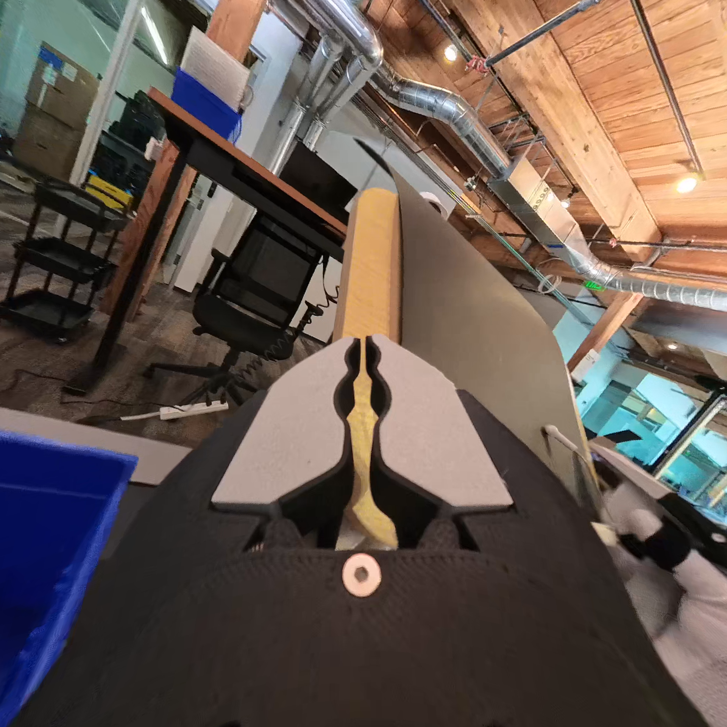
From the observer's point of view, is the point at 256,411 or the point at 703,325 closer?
the point at 256,411

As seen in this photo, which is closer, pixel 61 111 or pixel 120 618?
pixel 120 618

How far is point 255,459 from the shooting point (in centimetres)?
7.3

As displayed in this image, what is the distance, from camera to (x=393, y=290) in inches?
7.29

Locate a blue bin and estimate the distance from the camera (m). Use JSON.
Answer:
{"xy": [51, 523], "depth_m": 0.162}

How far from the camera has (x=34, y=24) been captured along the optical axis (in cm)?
331.8

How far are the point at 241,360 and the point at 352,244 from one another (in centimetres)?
261.5

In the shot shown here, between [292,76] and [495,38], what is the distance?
207.4cm

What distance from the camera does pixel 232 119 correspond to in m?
1.077

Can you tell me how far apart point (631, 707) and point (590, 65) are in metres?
3.877

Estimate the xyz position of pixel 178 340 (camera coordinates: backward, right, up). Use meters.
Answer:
(-2.287, -1.384, 0.172)

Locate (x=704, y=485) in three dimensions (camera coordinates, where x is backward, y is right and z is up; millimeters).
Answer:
(-4867, 5435, -1943)

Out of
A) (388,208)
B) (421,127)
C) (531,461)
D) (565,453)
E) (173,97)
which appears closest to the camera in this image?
(531,461)

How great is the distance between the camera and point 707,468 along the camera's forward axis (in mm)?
4892

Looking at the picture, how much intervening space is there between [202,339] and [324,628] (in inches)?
112.61

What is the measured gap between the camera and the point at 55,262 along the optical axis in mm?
1371

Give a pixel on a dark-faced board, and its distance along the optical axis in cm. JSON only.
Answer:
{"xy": [477, 326], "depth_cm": 24.5}

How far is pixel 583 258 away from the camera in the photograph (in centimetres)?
372.9

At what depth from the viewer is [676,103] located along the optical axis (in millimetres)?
2286
